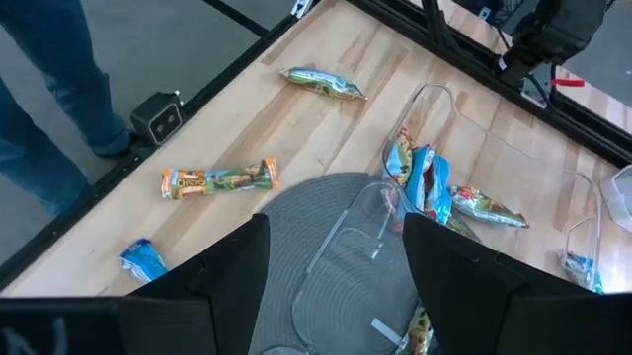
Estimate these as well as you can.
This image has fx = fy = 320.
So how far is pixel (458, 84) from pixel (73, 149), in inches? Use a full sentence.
The distance of pixel (458, 84) from pixel (73, 149) is about 52.5 in.
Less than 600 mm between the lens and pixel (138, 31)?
no
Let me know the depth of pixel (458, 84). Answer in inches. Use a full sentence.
The distance between the lens and pixel (458, 84) is 22.5 in.
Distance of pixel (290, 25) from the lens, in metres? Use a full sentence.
In this image, the depth of pixel (290, 25) is roughly 0.541 m.
